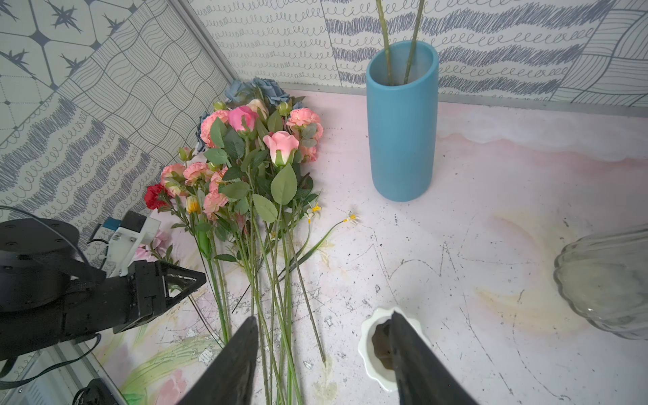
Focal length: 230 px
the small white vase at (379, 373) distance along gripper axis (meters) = 0.031
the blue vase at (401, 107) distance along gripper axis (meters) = 0.187
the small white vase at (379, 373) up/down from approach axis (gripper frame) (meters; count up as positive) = -0.090
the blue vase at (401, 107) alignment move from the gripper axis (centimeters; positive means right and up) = (8.1, 6.1)
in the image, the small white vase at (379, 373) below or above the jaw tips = below
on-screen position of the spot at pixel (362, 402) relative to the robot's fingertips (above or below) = below
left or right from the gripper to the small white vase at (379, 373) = right
